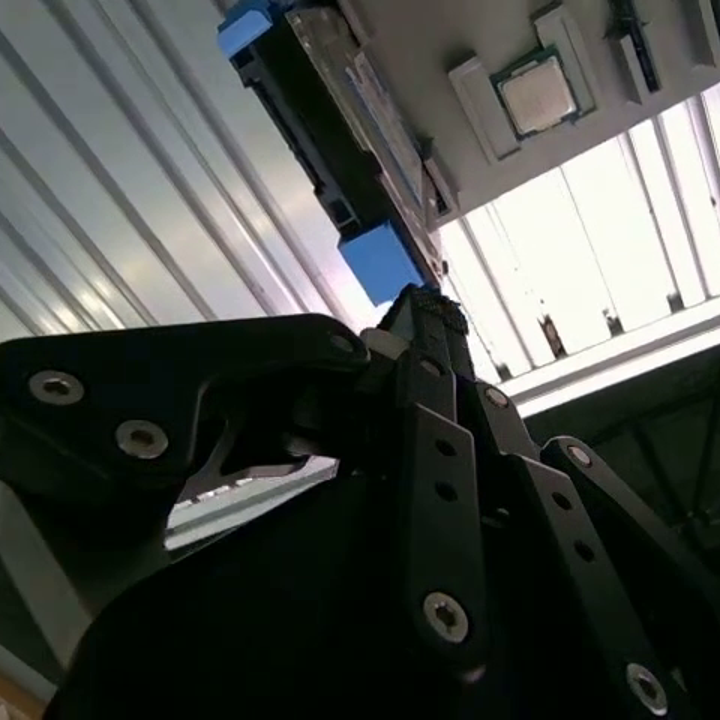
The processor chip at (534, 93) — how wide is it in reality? 3.2 cm
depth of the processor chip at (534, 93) Approximately 30.5 cm.
